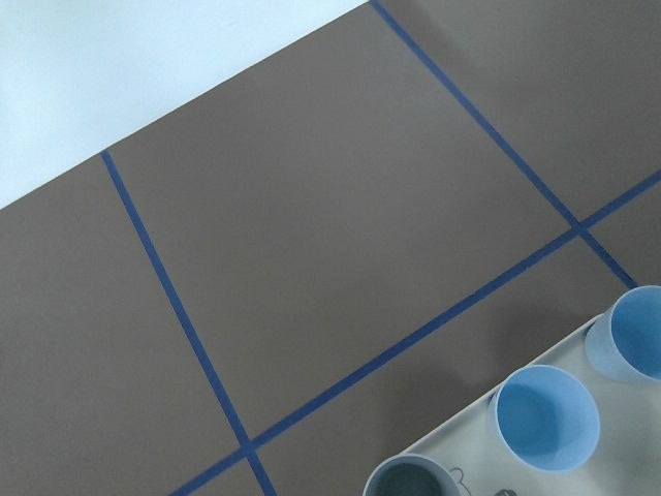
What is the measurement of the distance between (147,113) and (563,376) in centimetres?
67.0

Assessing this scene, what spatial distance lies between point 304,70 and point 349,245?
0.247 m

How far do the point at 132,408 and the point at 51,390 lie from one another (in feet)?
0.312

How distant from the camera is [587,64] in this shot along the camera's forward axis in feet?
1.866

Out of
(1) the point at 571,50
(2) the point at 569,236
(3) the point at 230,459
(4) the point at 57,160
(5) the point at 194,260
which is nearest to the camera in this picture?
(3) the point at 230,459

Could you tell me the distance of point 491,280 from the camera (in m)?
0.490

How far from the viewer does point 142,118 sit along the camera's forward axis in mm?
739

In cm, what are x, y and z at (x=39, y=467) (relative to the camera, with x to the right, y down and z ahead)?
(-28.9, 21.5, 47.3)

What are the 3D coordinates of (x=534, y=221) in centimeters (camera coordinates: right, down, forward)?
(21.5, -3.1, 50.7)

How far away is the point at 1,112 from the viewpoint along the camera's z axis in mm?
781

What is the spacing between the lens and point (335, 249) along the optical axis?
521mm

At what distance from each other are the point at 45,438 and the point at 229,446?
0.630 feet

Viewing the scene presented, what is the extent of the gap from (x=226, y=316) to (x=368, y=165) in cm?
23.1

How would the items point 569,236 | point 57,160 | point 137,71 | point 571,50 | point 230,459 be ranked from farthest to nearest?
point 137,71 > point 57,160 > point 571,50 > point 569,236 > point 230,459

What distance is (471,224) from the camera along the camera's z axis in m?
0.514

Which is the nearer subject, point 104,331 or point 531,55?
point 104,331

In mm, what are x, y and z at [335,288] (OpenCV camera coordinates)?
(4, 40, 505)

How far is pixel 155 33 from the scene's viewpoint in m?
0.803

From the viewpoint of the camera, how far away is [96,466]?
0.468 m

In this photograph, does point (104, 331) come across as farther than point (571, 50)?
No

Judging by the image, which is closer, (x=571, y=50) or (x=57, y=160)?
(x=571, y=50)

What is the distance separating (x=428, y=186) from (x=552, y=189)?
131 mm

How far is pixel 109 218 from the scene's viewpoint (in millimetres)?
566
